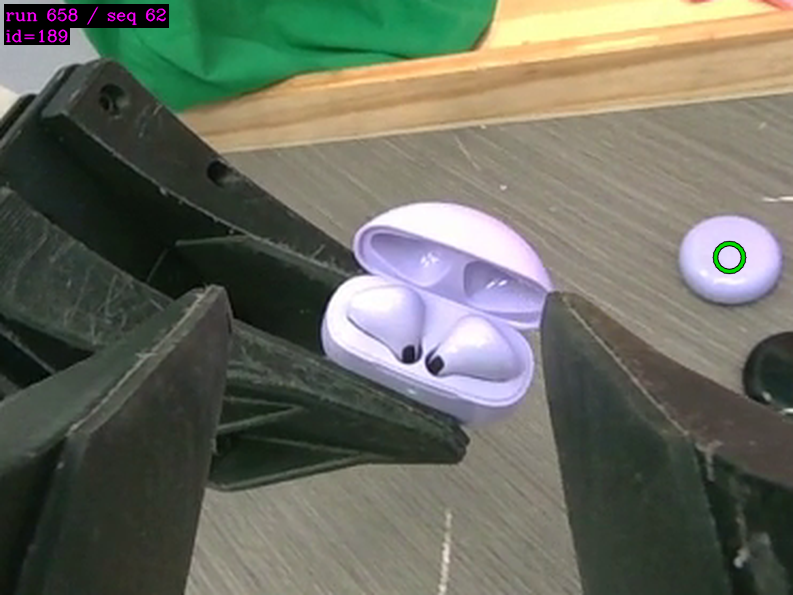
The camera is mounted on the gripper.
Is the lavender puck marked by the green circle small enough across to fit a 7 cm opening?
yes

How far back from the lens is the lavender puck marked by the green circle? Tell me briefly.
Looks like 41.8 cm.

